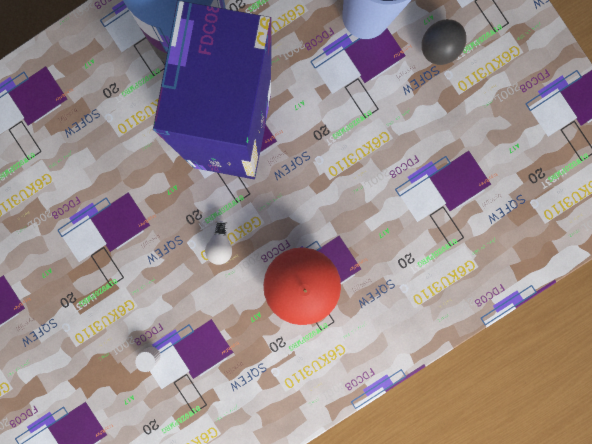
[request] how much further back is the ball located at (444, 42) compared to the box located at (216, 88)
Report lengths in centimeters. Answer in JSON.
[reply] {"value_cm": 14.4}
[request] What's the distance from my viewpoint to the bulb located at (219, 245)? Report lengths in centimeters. Answer in JSON.
[reply] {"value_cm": 43.9}
[request] How far is the point at (454, 49) to the point at (193, 12)? Report lengths in centimeters. Answer in JSON.
[reply] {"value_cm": 27.2}
[request] Measure how far the ball located at (444, 42) and the box located at (216, 88) are from each other. Report lengths in centimeters. Answer in JSON.
[reply] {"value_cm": 26.0}
[request] How much distance separates the camera from the point at (209, 255)? Report lengths in centimeters. Answer in JSON.
[reply] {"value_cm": 44.0}
